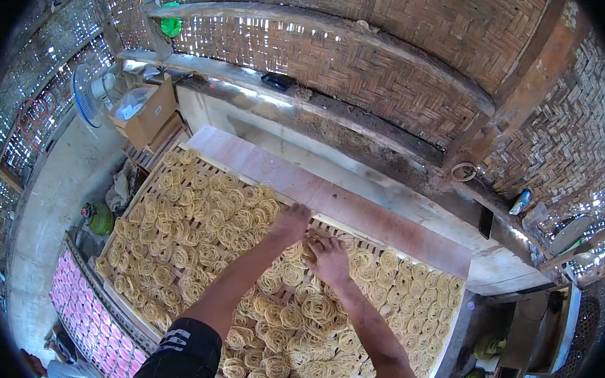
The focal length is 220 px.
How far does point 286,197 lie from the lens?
0.640 metres

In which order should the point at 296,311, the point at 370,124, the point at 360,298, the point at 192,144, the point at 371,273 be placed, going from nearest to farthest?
the point at 360,298 < the point at 296,311 < the point at 371,273 < the point at 370,124 < the point at 192,144

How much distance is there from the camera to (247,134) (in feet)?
2.901

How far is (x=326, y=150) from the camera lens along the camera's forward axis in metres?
0.746

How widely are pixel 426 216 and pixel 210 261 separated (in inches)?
30.61

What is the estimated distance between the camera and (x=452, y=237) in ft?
2.403

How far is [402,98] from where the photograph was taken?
1.841 ft

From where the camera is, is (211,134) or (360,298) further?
(211,134)

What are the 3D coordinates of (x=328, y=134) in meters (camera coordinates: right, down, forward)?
(0.093, -0.191, 0.734)

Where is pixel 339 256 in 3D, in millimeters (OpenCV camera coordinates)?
(89, 162, 494)

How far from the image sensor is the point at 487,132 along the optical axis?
0.390 m

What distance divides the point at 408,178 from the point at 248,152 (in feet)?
1.872

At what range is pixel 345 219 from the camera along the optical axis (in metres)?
0.652

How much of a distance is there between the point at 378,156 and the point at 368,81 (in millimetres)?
266

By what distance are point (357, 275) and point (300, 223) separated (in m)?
0.230

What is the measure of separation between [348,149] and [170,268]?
2.290 feet

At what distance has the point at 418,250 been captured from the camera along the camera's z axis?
0.615 meters

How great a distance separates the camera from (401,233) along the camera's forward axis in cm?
65.2

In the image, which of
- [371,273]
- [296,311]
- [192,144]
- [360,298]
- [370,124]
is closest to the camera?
[360,298]

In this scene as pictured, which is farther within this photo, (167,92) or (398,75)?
(167,92)

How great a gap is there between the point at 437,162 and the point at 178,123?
3.952 ft

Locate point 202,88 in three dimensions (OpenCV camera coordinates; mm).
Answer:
(-425, -427, 769)

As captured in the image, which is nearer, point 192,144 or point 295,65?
point 295,65
